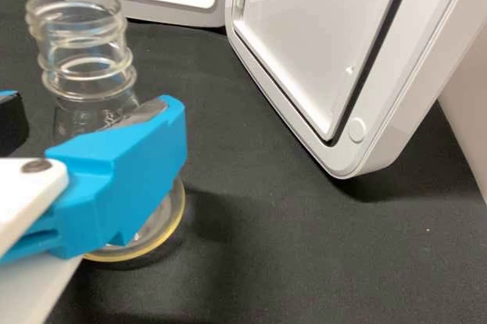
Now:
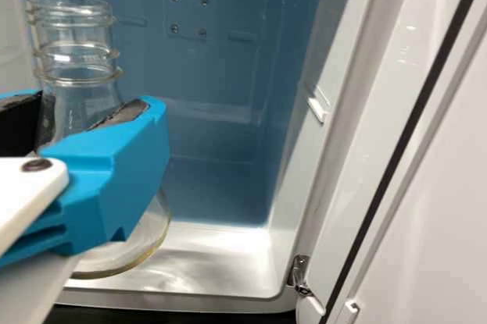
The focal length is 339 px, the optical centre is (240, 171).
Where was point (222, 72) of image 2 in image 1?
out of view
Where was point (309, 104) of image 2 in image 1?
out of view
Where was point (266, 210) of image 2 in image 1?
out of view
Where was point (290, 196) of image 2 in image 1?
out of view
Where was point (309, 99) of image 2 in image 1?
out of view
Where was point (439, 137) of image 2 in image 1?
out of view
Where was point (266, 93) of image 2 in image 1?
out of view
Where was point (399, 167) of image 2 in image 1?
out of view
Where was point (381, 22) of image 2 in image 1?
out of view
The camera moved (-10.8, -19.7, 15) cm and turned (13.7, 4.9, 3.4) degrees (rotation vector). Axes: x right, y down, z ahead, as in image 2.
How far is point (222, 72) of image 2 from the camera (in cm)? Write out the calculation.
In image 1: out of view, so can't triangulate
Depth: about 39.0 cm
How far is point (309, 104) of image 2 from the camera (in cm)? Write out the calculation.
In image 1: out of view, so can't triangulate
Depth: about 24.1 cm
